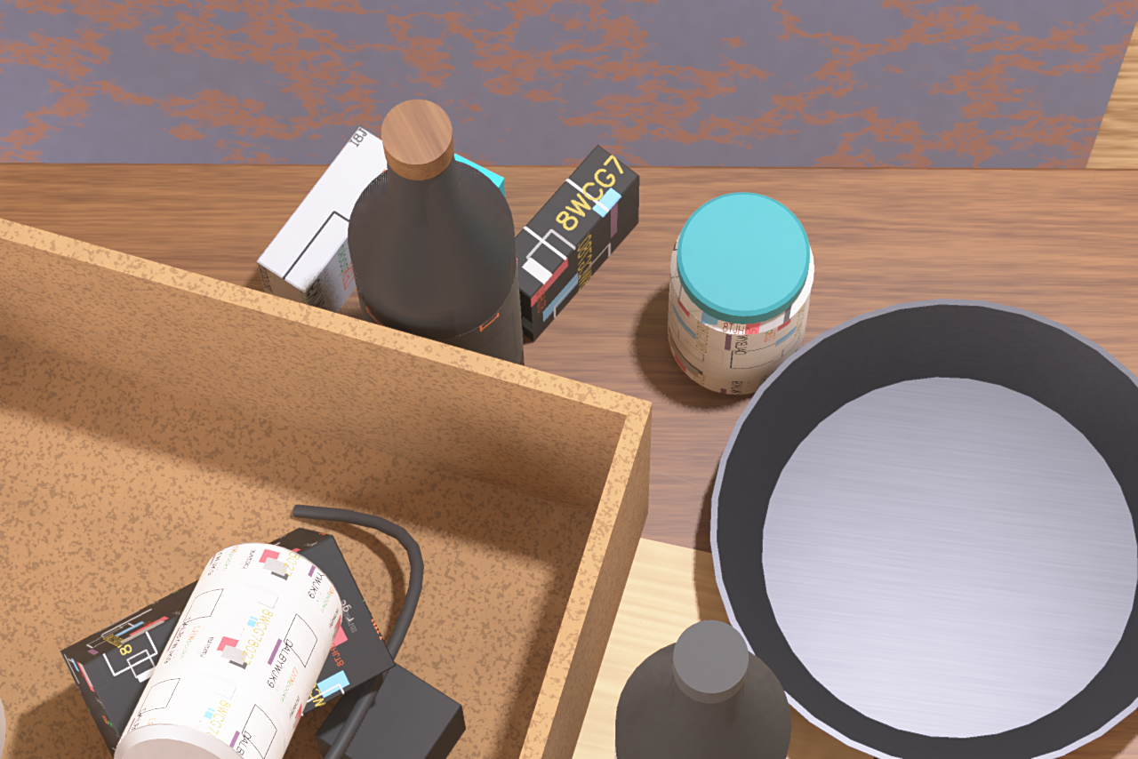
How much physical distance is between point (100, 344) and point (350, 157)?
0.154m

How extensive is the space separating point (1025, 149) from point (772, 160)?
187 mm

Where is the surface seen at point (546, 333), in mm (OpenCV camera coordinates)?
(-12, -23, 1668)

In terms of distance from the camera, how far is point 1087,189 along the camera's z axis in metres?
1.691

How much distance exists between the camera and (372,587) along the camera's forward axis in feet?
5.319

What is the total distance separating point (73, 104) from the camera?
2355 millimetres

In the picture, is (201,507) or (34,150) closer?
(201,507)

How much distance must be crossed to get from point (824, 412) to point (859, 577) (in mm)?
86

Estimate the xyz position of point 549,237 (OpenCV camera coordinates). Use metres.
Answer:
(-0.009, -0.070, 1.616)

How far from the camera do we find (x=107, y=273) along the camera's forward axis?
1.507 metres

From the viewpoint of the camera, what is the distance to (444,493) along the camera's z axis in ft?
5.371

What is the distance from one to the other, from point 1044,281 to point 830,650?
0.743 ft

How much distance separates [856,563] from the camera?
5.319 ft

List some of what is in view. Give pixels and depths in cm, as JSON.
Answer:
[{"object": "jar", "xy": [739, 291], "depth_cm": 155.2}]

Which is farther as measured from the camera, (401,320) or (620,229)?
(620,229)

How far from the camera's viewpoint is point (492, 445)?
1.578 metres

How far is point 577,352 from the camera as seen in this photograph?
166.4 centimetres

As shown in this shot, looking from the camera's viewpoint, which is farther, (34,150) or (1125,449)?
(34,150)
